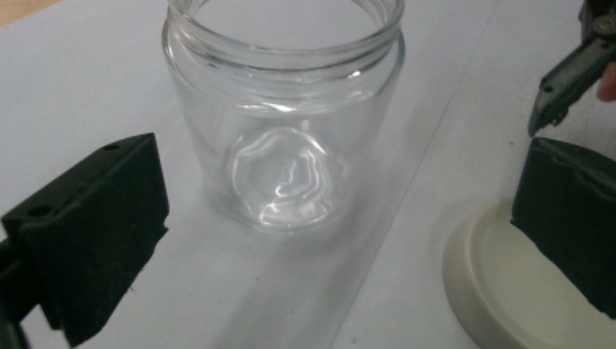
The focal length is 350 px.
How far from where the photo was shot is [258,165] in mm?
198

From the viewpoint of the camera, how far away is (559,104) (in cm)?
14.1

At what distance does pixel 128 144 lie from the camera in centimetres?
7.6

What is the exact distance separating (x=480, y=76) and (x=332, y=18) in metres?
0.128

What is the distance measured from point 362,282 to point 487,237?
0.205ft

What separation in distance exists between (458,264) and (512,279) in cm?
2.3

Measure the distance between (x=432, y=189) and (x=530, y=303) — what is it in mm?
74

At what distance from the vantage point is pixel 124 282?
0.071 meters

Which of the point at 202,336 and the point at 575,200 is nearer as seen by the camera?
the point at 575,200

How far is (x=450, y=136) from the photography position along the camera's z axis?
22.2 centimetres

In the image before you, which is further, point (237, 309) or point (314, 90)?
point (314, 90)

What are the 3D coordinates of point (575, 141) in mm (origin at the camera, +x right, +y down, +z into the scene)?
(181, -22, 228)

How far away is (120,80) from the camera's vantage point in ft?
0.761

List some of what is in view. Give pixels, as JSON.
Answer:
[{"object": "jar", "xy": [284, 114]}]

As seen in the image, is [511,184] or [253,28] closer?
[511,184]

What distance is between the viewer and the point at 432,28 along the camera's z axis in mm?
294

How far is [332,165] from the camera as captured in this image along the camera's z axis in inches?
7.95

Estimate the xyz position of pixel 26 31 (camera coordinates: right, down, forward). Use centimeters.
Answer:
(-20.4, -10.4, 25.6)
